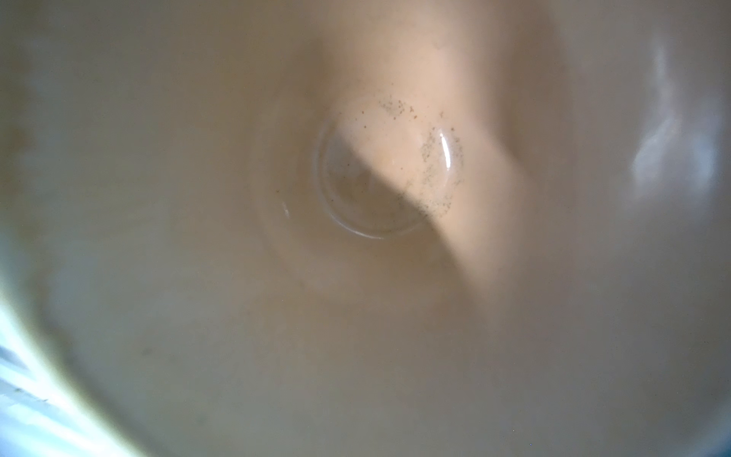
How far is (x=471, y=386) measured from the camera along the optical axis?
0.222 ft

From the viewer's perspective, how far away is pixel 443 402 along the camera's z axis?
2.53 inches

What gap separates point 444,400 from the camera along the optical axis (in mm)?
64
